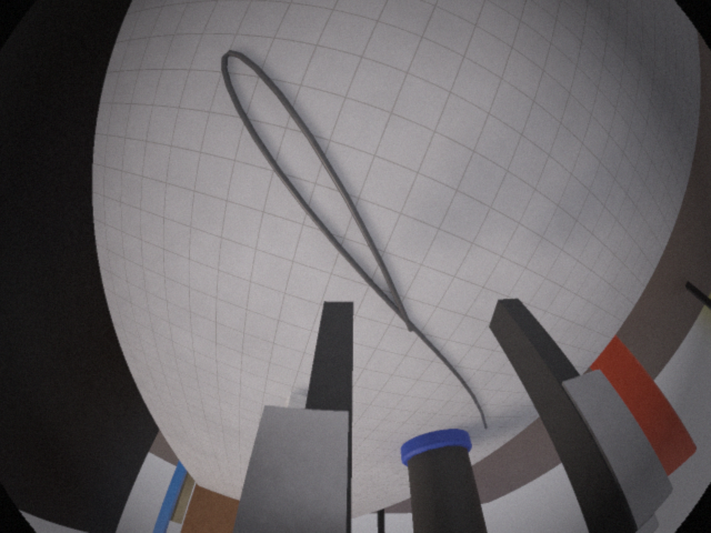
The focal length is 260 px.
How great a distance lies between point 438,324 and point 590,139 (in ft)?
0.565

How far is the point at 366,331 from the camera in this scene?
0.174m

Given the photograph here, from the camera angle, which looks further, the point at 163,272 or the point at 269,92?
the point at 163,272

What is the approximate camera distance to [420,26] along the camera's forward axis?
0.089 meters

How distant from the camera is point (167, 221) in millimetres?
139

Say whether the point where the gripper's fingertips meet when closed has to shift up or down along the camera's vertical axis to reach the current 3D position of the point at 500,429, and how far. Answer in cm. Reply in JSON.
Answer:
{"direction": "down", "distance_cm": 19.1}

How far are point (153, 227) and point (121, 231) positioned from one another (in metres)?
0.041

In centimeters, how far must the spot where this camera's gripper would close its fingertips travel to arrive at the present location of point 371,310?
5.7

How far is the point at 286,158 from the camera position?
0.124 metres

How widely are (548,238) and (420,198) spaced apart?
9.6cm

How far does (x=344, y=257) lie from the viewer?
0.477 feet

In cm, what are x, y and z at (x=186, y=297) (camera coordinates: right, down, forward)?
(-12.8, 2.3, 16.6)

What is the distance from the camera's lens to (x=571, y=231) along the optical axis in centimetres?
13.6

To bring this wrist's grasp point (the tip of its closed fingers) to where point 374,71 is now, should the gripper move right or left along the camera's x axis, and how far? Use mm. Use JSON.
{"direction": "left", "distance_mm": 24}

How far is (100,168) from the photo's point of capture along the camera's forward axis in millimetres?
118

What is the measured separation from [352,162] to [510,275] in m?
0.124

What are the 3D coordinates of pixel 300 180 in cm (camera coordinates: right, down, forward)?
(-2.9, -4.6, 13.0)

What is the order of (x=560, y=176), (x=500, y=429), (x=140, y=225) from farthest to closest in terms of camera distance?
1. (x=500, y=429)
2. (x=140, y=225)
3. (x=560, y=176)

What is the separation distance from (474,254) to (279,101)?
14.1 cm

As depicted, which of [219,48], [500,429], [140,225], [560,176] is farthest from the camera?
[500,429]

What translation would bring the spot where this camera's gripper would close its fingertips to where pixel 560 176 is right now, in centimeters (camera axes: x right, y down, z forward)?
(9.6, -8.0, 0.7)

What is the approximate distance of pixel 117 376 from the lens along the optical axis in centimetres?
41.8

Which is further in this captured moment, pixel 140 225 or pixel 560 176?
pixel 140 225

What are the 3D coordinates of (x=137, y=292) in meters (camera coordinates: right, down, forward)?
(-0.189, 0.023, 0.167)

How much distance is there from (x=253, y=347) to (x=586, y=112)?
0.295 meters

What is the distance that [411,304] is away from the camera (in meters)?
0.163
